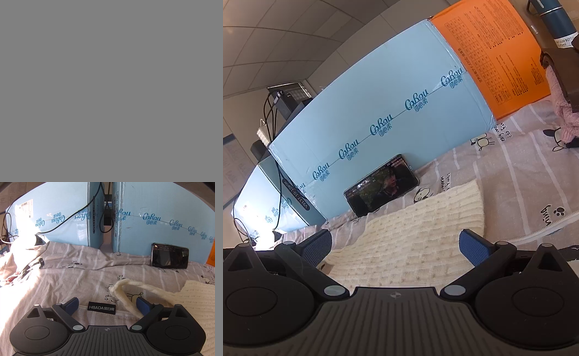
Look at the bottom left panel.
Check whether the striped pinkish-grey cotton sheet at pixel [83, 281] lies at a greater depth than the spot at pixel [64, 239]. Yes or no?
no
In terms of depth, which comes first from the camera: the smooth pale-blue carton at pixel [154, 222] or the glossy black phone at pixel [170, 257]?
smooth pale-blue carton
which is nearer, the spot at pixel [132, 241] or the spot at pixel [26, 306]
spot at pixel [26, 306]
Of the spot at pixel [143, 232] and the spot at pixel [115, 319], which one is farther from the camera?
spot at pixel [143, 232]
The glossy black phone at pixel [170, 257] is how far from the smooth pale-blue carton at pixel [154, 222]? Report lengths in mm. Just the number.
116
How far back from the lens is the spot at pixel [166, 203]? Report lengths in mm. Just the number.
183
